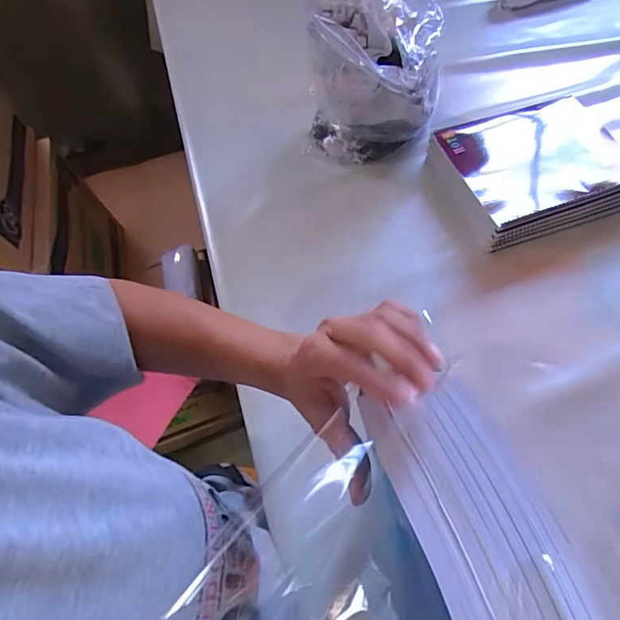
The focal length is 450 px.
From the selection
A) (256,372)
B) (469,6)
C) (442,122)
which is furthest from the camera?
(469,6)

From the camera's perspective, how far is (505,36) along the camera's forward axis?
80.5cm

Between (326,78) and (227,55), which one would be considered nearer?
(326,78)

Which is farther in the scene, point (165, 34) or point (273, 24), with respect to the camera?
point (165, 34)

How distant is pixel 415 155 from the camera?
660 mm

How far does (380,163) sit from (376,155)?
0.017 metres

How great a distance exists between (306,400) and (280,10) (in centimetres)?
91.4

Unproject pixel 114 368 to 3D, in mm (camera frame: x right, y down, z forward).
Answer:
(-131, 37, 355)

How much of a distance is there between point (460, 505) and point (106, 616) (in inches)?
6.24

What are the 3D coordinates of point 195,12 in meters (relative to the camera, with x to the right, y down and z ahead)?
(-0.266, -0.732, 1.095)

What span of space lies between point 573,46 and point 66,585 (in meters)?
1.011

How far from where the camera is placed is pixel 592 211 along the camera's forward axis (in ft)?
1.832

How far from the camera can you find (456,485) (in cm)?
23.3

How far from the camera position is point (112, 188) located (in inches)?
50.27

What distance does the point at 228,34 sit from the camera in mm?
1080

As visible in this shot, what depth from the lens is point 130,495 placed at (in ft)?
0.808

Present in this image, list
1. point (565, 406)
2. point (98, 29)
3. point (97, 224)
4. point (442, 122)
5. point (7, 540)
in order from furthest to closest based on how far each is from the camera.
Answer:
1. point (98, 29)
2. point (97, 224)
3. point (442, 122)
4. point (565, 406)
5. point (7, 540)

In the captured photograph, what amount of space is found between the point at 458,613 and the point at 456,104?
28.26 inches

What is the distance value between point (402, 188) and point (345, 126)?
122 millimetres

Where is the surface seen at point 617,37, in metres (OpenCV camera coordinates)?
(0.607, -0.540, 0.745)

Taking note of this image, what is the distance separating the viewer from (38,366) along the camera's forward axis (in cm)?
29.7

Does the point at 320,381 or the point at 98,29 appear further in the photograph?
the point at 98,29

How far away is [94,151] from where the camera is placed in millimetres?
1639
